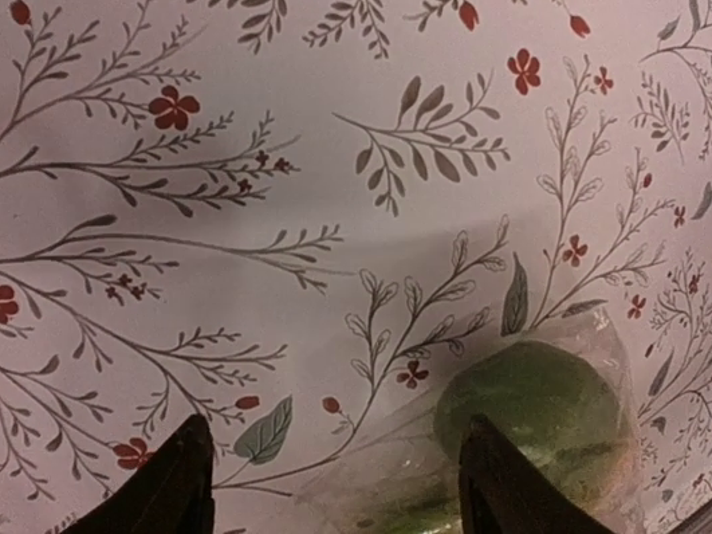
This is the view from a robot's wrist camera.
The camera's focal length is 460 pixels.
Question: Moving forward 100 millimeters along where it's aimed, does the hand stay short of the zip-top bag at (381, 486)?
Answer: Nope.

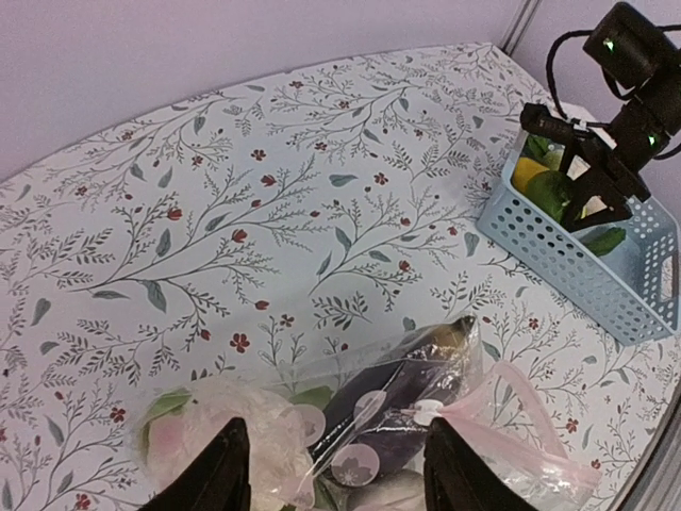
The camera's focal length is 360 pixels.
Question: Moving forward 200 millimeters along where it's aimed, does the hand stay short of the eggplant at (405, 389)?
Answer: Nope.

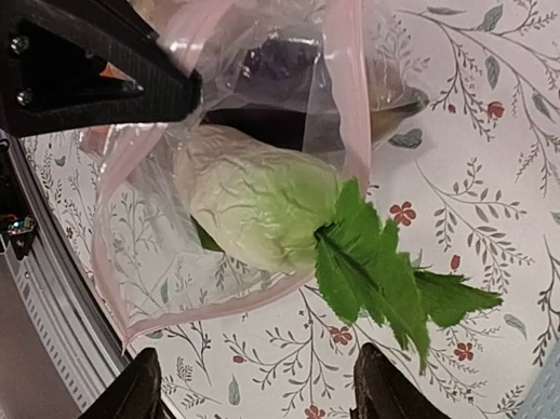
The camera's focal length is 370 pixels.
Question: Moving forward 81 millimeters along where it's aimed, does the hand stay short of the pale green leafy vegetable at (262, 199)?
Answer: Nope.

